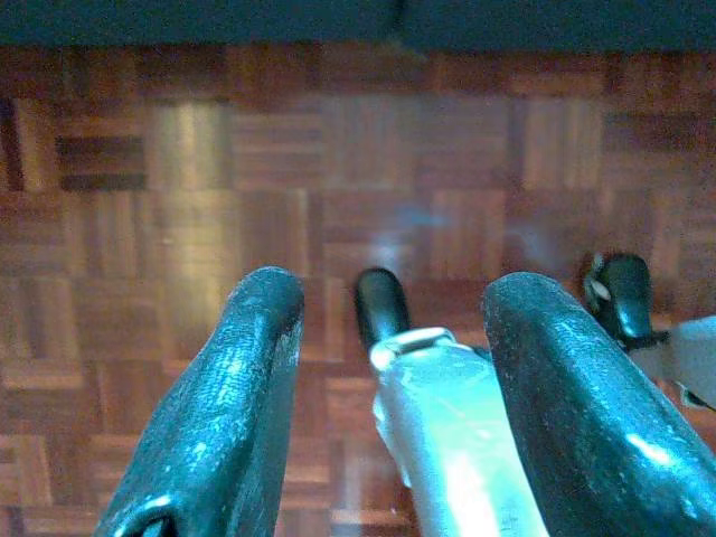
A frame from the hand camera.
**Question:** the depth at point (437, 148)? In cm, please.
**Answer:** ~64.3 centimetres

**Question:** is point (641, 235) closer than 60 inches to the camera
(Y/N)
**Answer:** Y

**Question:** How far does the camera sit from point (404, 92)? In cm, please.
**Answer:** ~63.1 centimetres

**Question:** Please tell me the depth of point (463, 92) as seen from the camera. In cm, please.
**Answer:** ~63.2 centimetres

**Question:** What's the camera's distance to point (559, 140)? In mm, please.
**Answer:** ~642 millimetres

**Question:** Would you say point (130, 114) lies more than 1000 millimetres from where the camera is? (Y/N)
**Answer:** N

